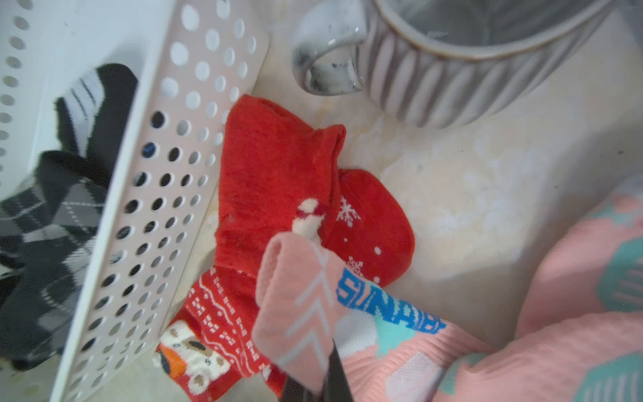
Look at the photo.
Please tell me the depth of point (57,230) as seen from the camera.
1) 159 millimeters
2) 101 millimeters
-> 1)
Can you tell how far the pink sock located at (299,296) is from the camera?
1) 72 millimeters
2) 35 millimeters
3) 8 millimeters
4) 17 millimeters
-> 1)
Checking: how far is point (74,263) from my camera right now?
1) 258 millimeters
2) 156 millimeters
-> 2)
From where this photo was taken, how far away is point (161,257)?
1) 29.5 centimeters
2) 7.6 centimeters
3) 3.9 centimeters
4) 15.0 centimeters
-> 4)
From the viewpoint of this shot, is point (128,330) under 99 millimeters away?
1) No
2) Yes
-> 1)
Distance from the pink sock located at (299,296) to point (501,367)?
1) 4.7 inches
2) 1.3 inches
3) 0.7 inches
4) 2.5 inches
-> 1)
